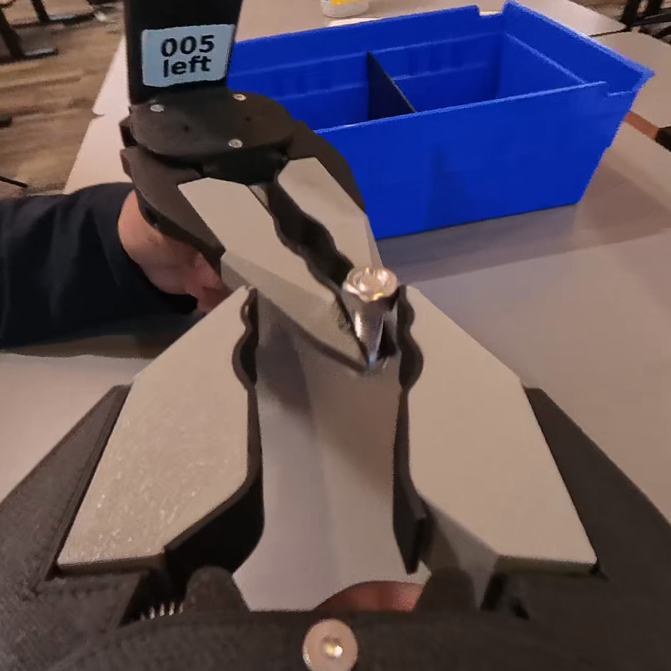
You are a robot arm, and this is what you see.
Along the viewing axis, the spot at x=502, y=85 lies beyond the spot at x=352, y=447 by 22.2 centimetres.
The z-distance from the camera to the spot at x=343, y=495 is 23.4 centimetres.
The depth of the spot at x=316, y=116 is 47.3 centimetres.
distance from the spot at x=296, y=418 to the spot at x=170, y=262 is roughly 11.3 centimetres
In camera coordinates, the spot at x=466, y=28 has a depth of 44.9 centimetres.
